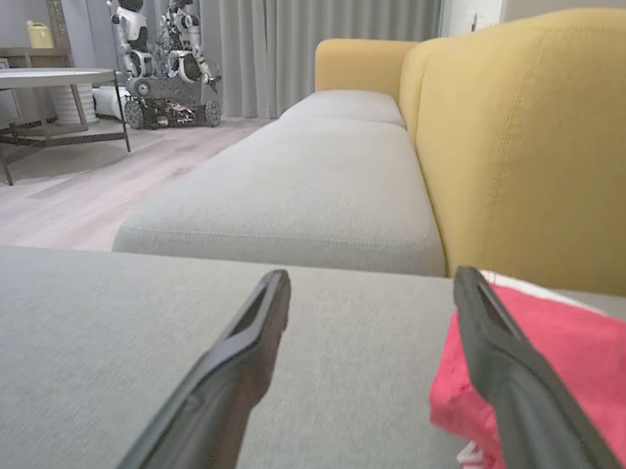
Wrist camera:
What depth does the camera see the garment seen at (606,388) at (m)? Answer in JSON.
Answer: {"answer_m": 0.22}
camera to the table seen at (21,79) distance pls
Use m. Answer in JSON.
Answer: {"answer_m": 1.90}
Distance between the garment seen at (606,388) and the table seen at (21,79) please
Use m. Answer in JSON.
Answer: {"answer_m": 2.33}
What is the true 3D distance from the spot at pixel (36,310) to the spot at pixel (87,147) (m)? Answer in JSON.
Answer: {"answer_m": 2.62}
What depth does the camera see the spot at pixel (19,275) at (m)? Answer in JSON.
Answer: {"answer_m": 0.48}
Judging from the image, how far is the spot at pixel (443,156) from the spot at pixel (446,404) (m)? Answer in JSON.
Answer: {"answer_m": 0.69}
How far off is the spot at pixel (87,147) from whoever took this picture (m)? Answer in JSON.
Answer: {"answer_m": 2.69}
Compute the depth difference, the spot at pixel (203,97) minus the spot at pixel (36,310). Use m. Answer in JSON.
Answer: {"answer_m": 3.00}
